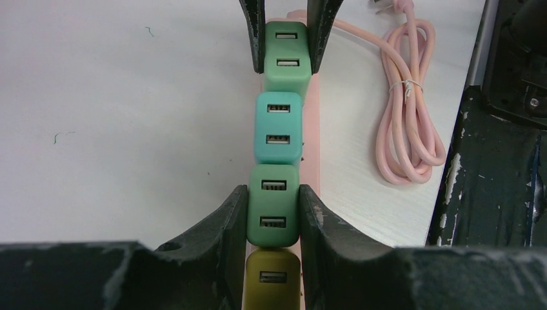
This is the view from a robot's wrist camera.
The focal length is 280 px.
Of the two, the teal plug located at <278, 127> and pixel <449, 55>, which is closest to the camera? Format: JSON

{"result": "teal plug located at <278, 127>"}

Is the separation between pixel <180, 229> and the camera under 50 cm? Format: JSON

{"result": true}

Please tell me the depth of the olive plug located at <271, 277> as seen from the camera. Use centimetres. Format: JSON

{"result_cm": 12.3}

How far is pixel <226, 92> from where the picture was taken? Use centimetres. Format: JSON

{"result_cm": 25.5}

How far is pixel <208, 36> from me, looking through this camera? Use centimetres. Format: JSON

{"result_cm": 28.2}

